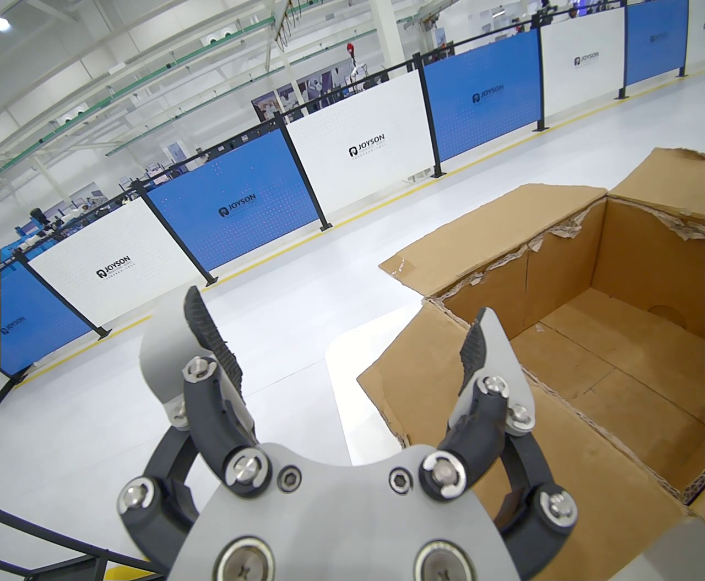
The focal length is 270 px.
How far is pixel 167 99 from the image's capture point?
7140mm

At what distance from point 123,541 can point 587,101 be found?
562.7 centimetres

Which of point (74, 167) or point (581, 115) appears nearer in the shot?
point (581, 115)

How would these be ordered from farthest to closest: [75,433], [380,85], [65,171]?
[65,171], [380,85], [75,433]

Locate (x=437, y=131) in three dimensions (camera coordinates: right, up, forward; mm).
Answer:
(992, 1724, 2701)

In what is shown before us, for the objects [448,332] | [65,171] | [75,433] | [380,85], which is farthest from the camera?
[65,171]

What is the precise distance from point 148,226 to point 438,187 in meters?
2.93

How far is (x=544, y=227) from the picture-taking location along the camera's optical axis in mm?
346

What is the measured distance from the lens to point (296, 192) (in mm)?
2671

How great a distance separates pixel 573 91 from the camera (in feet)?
9.20

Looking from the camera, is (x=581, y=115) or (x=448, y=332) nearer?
(x=448, y=332)

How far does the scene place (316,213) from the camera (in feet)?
9.22

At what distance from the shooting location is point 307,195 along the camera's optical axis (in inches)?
106.66

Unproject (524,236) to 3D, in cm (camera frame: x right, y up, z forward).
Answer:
(24.3, 8.0, 34.7)

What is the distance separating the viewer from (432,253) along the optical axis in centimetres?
39.2

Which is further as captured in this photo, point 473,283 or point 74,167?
point 74,167

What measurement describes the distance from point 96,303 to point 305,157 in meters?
2.77

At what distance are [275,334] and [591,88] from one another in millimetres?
4542

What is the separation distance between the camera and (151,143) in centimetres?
753.6

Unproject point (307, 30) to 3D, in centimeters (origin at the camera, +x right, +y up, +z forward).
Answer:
(-102.3, 757.7, 706.7)

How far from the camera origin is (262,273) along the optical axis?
2.58 meters

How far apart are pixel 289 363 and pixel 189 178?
2075 millimetres

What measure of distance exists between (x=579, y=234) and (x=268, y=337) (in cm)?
168.5
